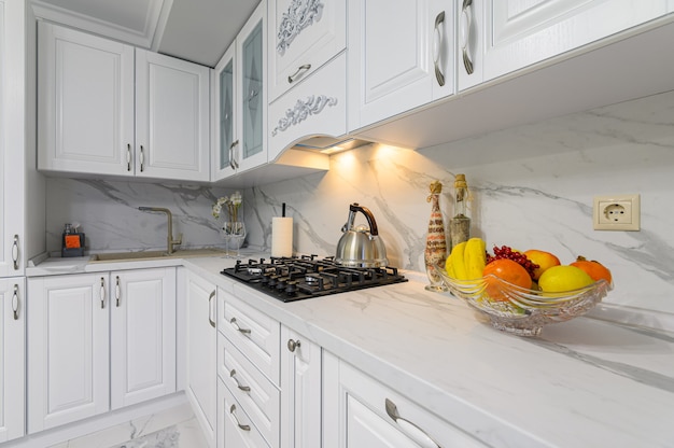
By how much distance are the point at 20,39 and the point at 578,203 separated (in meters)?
2.35

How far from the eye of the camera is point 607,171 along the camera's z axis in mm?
755

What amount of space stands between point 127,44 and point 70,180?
37.7 inches

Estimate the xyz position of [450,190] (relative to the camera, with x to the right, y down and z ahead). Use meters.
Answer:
(0.40, -0.12, 1.09)

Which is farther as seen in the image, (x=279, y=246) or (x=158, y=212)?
(x=158, y=212)

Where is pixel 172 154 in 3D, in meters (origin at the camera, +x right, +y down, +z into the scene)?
(-1.09, -0.46, 2.04)

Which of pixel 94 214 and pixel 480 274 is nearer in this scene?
pixel 480 274

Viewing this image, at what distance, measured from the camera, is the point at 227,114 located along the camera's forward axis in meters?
1.97

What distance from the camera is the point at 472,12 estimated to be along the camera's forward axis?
25.5 inches

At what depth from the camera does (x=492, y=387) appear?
1.39 ft

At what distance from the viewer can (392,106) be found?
0.82 meters

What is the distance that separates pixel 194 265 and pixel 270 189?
0.82 metres

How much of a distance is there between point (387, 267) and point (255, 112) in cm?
102

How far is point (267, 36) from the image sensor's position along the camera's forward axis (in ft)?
4.66

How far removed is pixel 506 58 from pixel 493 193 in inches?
18.5

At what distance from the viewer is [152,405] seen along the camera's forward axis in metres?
1.82

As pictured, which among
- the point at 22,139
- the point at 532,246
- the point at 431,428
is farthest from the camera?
the point at 22,139

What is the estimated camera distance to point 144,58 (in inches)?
75.4

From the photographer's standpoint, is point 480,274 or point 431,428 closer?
point 431,428

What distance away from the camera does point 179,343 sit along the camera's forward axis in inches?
73.8

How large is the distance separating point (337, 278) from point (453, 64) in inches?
27.5

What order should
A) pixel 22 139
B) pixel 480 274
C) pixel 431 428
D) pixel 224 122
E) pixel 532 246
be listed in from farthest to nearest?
pixel 224 122
pixel 22 139
pixel 532 246
pixel 480 274
pixel 431 428

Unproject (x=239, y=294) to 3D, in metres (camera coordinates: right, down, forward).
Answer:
(-0.34, 0.24, 1.07)
